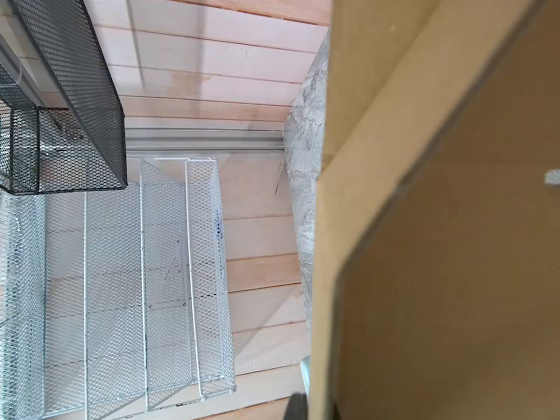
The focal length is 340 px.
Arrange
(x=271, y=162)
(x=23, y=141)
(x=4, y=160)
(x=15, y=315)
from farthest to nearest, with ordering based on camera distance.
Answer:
(x=271, y=162), (x=15, y=315), (x=23, y=141), (x=4, y=160)

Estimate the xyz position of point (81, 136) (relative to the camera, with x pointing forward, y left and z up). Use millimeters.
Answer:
(495, 265, 92)

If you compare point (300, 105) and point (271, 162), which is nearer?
point (300, 105)

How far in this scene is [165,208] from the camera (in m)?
0.619

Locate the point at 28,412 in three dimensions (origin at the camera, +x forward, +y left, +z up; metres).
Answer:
(0.501, 0.341, -0.260)

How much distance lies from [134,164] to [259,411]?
0.461 metres

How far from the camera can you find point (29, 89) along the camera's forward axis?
465mm

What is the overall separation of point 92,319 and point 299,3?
0.522 metres

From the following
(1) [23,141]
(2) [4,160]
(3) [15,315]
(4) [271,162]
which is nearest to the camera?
(2) [4,160]

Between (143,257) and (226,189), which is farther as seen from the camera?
(226,189)

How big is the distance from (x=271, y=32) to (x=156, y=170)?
0.307 m

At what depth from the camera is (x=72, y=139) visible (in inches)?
19.51

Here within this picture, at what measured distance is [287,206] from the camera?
0.703m

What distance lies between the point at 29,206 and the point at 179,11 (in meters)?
0.361

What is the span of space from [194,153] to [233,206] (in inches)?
4.64

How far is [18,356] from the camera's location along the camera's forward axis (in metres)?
0.507

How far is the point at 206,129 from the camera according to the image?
66.0 centimetres

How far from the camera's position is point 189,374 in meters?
0.569

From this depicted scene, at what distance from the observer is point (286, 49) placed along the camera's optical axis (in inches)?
19.25

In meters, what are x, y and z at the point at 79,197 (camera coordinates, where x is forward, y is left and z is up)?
(0.595, 0.324, 0.018)

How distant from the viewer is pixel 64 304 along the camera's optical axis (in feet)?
1.834

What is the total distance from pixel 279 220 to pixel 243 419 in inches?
13.43
